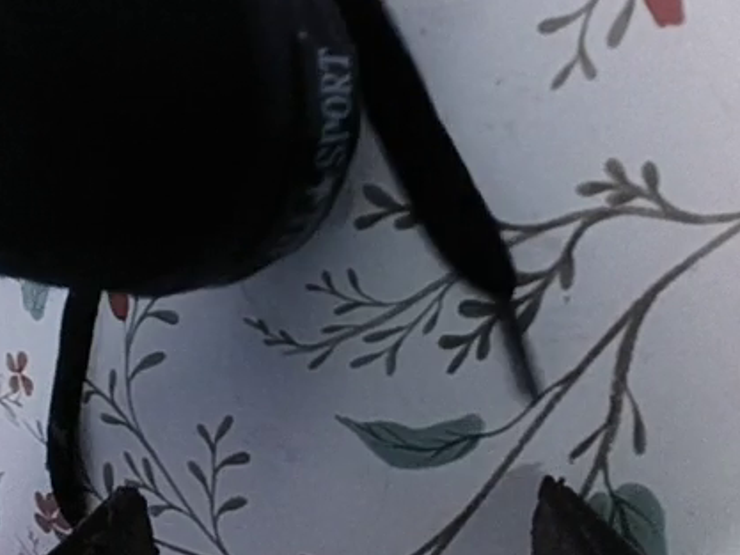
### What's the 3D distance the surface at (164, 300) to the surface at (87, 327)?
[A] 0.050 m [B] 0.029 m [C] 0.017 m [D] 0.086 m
[B]

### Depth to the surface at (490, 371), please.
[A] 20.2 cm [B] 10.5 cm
[B]

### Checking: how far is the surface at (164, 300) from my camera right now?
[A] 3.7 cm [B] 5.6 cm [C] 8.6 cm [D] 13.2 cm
[D]

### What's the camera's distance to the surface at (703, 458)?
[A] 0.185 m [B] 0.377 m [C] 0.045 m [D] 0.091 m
[D]

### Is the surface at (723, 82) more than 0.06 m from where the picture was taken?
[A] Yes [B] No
[A]

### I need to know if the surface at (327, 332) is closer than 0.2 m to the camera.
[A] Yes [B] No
[A]

